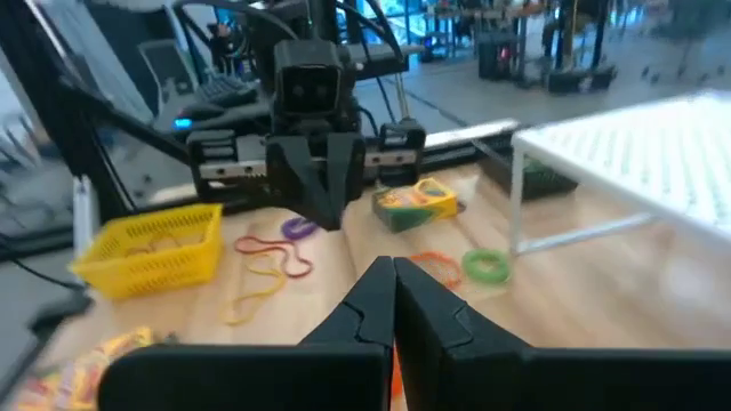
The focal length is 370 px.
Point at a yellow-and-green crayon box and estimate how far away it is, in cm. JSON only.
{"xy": [423, 203], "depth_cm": 48.4}
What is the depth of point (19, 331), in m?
0.430
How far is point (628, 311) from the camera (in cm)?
32.1
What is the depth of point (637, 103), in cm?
304.7
